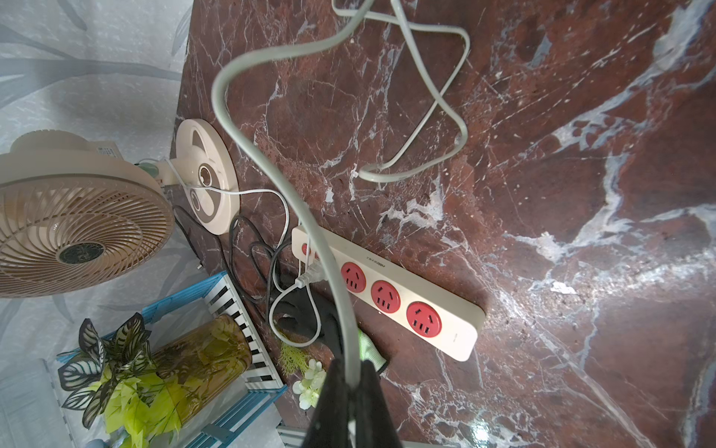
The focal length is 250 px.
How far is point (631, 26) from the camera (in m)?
0.144
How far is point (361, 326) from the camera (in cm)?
36.3
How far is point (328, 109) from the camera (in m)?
0.291
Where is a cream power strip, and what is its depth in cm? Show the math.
Location: (446, 321)
Edges: (384, 314), (407, 270)
Apparent size = sqrt((407 - 384)**2 + (314 - 270)**2) = 50 px
Real size ~ 5.2 cm
Depth = focal length * real size / apparent size = 250 * 5.2 / 50 = 26.0 cm
